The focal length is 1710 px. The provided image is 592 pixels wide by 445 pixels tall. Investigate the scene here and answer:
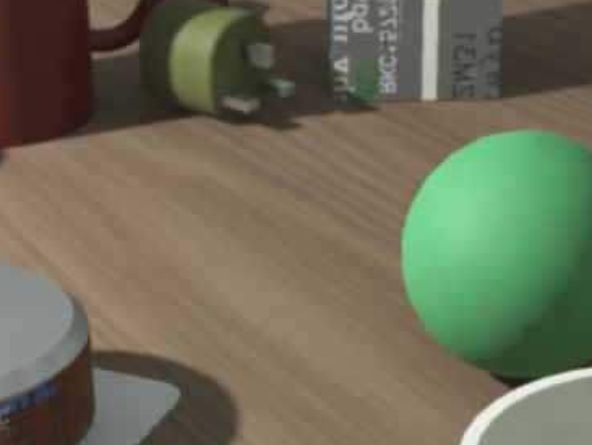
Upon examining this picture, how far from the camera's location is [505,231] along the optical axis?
1.529 feet

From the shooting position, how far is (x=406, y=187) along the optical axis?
63.8 centimetres

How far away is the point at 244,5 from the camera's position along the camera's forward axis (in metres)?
0.848

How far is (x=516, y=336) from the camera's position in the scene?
0.473 meters

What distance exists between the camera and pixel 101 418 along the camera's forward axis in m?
0.487

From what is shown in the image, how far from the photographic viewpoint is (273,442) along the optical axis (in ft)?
1.559

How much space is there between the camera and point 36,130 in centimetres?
68.0

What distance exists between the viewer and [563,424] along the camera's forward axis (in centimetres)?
34.5

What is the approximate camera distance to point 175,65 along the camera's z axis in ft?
2.273
